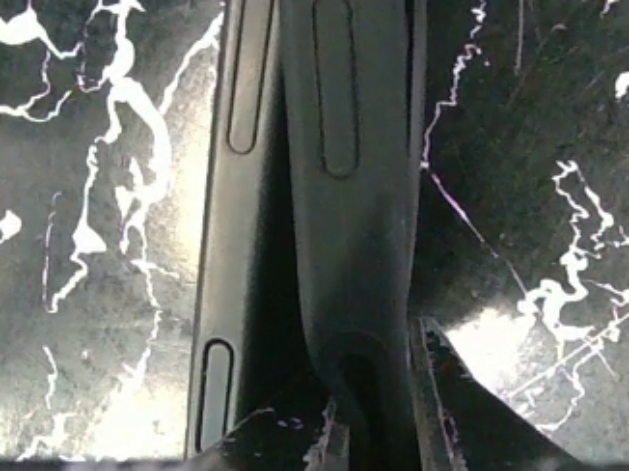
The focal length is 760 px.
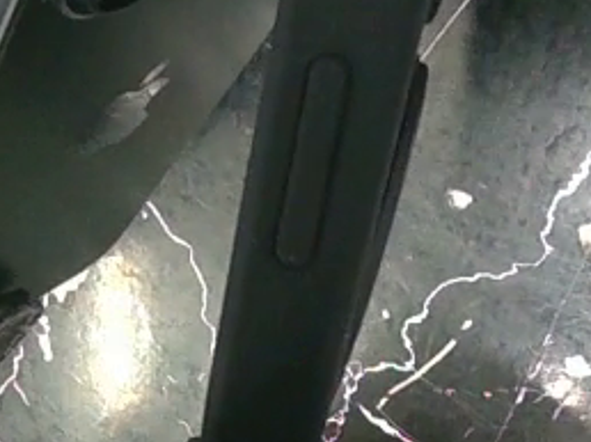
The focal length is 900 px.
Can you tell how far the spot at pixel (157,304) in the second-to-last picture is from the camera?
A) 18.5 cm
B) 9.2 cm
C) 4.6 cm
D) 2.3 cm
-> A
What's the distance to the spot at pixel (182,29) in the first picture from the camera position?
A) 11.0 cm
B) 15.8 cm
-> B
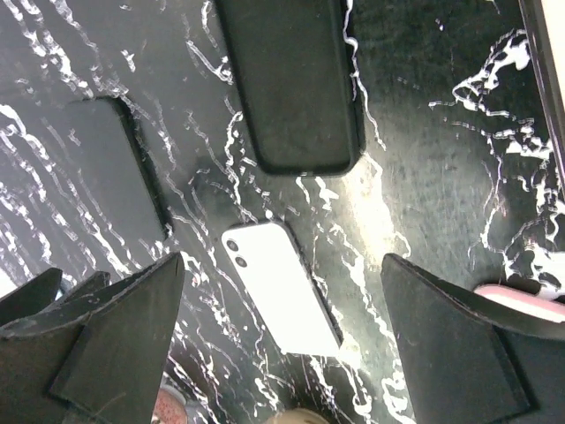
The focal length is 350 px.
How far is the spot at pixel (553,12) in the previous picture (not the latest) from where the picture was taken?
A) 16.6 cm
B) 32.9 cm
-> A
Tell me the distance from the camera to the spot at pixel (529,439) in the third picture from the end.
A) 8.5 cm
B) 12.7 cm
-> A
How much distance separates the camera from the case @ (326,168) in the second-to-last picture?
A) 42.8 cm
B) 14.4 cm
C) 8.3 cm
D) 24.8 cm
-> C
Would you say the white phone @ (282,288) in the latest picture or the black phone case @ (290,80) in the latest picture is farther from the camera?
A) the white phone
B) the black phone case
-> A
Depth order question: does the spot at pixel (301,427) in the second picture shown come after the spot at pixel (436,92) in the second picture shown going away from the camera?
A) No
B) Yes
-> A
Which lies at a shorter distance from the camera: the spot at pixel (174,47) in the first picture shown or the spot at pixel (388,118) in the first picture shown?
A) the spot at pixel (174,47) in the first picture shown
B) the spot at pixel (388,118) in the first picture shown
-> B
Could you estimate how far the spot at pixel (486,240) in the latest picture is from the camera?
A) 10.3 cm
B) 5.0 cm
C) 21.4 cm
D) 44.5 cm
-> C
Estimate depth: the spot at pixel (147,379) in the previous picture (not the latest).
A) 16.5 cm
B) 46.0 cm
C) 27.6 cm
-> C
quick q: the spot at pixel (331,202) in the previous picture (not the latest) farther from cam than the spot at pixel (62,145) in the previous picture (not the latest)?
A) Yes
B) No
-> B
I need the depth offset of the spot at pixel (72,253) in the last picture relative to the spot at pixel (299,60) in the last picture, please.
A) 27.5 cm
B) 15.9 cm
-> A
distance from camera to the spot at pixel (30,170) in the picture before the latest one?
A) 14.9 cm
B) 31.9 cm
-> A
